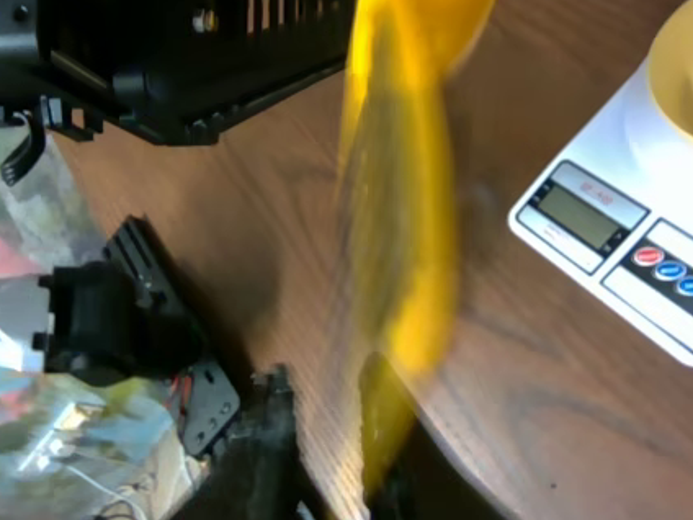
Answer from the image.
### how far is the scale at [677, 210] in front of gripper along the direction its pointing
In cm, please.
22.9

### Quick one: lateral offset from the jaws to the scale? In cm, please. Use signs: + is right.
22.5

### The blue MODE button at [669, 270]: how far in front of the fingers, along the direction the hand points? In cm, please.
20.9

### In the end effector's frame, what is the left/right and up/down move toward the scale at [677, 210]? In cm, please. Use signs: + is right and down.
(22.5, 5.6)

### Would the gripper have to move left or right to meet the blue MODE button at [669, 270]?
right

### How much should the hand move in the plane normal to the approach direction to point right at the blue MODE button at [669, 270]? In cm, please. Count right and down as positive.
(21.7, 8.7)

